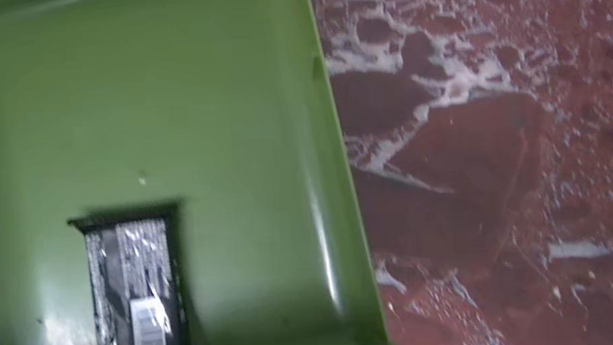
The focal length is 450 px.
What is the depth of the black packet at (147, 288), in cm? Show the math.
True size ≈ 4.3 cm
Opposite edges: (92, 299), (180, 282)
Size in the image = √((180 − 92)² + (299 − 282)²) = 90 px
Depth = focal length × true size / size in the image = 450 × 4.3 / 90 = 21.5 cm
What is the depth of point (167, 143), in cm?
23.2
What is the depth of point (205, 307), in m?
0.224
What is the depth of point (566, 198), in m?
0.275
